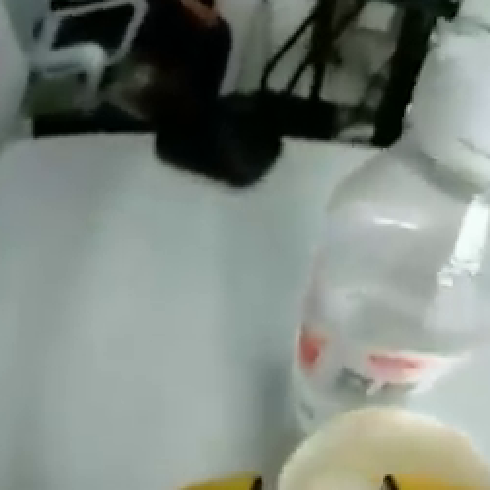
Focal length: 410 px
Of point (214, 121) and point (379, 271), point (214, 121) is lower.
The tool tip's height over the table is 60 millimeters.
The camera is 194 millimeters above the table.
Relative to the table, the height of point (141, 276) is 0 millimeters.
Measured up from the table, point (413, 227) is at 135 millimeters.
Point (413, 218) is 137 millimeters above the table.
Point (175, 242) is 0 millimeters above the table.
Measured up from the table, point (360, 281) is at 117 millimeters.
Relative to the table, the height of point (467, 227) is 140 millimeters.
